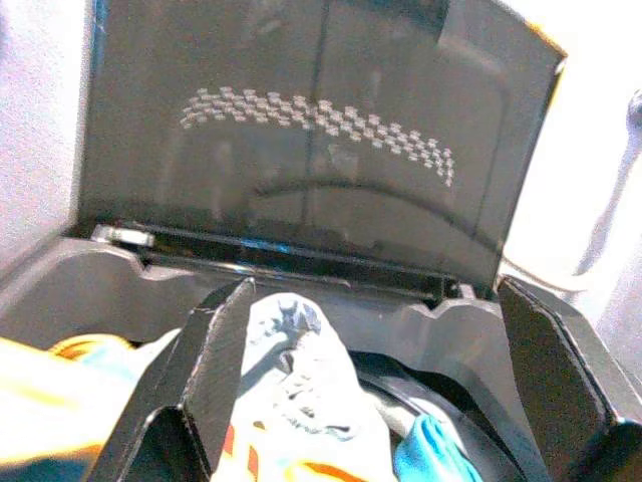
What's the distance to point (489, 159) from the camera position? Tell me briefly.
41.9 cm or so.
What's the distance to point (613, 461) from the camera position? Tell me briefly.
6.7 cm or so.
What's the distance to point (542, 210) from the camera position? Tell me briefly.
64.7 cm or so.
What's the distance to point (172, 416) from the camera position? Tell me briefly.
6.7 cm or so.
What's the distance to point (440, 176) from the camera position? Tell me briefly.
41.8 cm or so.
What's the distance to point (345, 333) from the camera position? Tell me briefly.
41.0 cm or so.
